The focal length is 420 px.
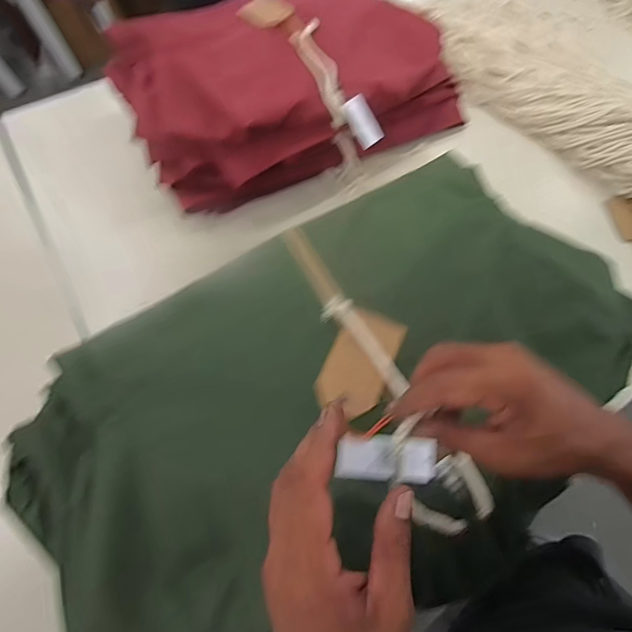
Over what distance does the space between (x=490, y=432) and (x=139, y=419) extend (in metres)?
0.289

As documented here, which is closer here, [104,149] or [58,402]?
[58,402]

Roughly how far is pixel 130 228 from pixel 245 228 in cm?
22.3

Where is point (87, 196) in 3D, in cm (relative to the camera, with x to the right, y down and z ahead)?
(-44.2, -24.1, 89.8)

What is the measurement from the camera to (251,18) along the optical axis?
710 mm

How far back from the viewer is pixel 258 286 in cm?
45.3

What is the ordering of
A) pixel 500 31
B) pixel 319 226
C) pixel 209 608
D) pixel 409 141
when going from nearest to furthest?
pixel 209 608
pixel 319 226
pixel 409 141
pixel 500 31

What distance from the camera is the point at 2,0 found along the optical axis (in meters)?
1.809

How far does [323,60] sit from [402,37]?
168mm

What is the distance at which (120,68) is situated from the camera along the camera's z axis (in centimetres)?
79.7

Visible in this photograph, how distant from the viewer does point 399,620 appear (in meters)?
0.227

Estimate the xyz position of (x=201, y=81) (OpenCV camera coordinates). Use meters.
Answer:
(-0.178, -0.380, 0.690)

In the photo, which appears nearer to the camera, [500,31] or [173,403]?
[173,403]

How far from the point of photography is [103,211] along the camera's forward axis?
874 mm

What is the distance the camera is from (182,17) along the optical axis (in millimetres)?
723

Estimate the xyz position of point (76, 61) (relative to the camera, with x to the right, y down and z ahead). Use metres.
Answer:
(-1.087, -1.185, 2.062)

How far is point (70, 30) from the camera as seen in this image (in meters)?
1.978

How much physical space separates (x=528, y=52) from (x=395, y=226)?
2.708 ft

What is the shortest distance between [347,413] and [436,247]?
0.204 metres

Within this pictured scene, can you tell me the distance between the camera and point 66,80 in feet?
6.895

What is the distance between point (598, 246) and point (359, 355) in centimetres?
65.0

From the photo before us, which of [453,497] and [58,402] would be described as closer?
[453,497]

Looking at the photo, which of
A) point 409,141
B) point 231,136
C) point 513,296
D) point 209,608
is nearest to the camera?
point 209,608
